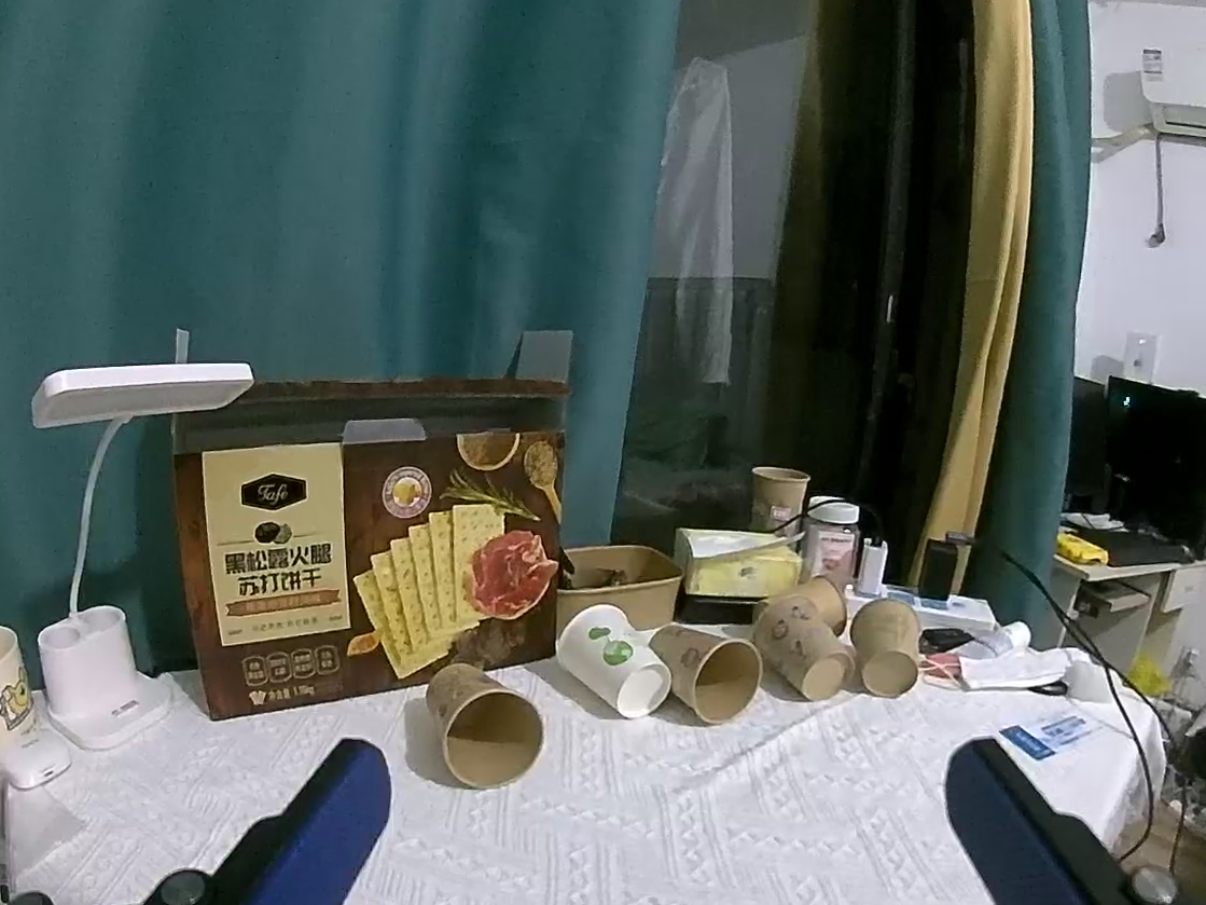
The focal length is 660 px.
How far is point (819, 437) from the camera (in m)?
1.373
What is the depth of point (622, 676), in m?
0.513
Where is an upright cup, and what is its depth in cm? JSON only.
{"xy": [780, 495], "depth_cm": 81.8}
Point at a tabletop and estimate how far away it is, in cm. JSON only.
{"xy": [673, 893], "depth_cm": 34.9}
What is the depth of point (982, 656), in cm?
64.5
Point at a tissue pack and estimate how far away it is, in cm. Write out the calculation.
Position in the image: (743, 565)
Endpoints: (734, 600), (740, 530)
Size in pixels = √((740 - 734)² + (600 - 530)²) = 70 px
Physical size ≈ 7.6 cm
Depth = focal length · physical size / size in pixels = 660 · 7.6 / 70 = 71.7 cm
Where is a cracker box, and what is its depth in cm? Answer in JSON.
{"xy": [371, 560], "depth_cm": 48.2}
